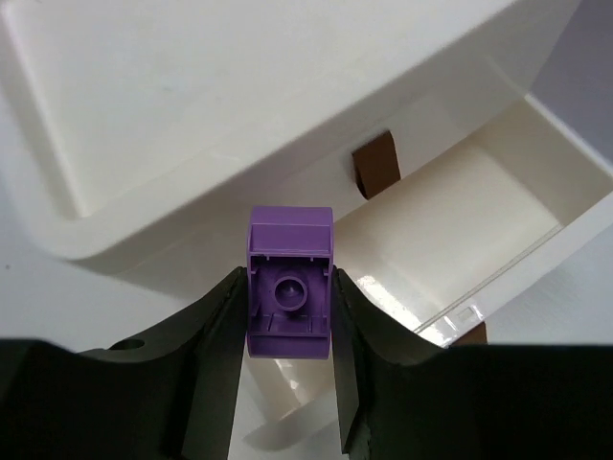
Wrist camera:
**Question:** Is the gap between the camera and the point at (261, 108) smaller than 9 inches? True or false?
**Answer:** true

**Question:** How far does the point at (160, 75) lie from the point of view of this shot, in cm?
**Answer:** roughly 17.0 centimetres

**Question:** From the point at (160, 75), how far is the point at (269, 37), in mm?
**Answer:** roughly 53 millimetres

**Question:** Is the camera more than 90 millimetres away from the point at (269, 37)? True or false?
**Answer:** true

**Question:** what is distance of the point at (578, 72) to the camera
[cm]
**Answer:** roughly 29.3 centimetres

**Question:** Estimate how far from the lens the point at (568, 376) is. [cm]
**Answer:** roughly 3.2 centimetres

